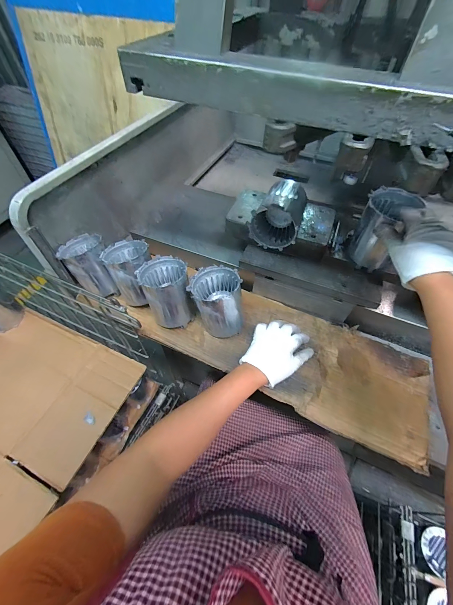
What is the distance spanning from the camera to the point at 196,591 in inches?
8.66

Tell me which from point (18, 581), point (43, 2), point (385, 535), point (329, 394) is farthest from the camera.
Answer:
point (43, 2)

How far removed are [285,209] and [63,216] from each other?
456mm

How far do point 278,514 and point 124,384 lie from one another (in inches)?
16.06

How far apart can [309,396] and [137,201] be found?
24.92 inches

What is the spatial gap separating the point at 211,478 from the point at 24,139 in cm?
219.1

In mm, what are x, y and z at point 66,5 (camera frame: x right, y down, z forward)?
(-696, -1287, 1130)

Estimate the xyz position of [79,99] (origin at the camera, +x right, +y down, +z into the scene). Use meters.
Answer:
(-0.783, -1.075, 1.381)

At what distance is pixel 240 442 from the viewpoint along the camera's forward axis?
1.830 ft

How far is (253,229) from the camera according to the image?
20.76 inches

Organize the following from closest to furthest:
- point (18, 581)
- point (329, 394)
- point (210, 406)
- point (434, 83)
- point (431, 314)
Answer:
point (18, 581) → point (434, 83) → point (431, 314) → point (210, 406) → point (329, 394)

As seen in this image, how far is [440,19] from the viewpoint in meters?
0.21

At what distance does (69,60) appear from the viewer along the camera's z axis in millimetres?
1251

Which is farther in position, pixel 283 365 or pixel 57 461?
pixel 57 461

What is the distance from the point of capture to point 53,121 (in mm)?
1428

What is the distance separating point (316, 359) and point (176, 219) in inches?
19.09

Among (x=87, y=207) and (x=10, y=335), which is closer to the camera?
(x=87, y=207)

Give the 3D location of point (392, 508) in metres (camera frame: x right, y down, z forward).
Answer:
(0.418, 0.516, 0.654)

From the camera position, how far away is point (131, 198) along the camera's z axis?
0.68m

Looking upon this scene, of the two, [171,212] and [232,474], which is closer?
[232,474]

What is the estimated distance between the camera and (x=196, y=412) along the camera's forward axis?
0.40 m

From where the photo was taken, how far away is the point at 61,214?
535 millimetres

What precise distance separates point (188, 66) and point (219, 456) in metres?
0.60
